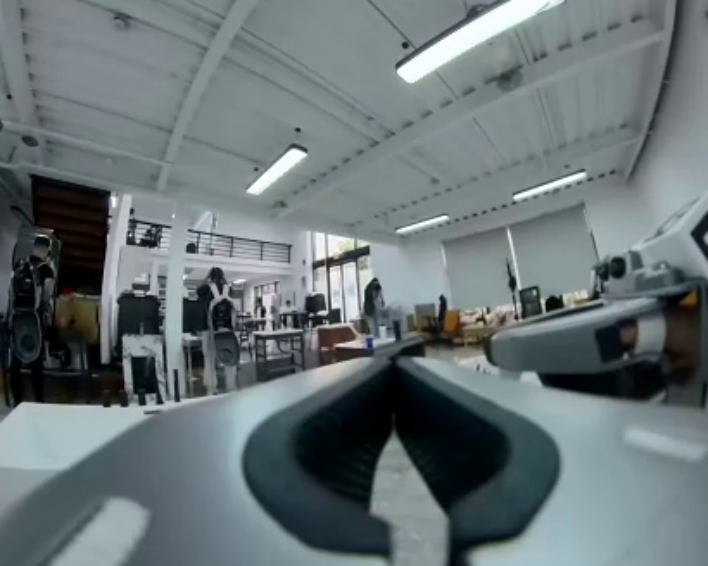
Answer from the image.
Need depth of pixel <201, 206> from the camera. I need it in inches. 137in
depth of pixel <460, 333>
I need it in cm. 536cm
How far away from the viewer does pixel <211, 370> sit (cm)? 309cm
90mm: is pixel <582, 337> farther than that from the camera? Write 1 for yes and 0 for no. 1
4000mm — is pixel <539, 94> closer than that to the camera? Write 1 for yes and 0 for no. 1
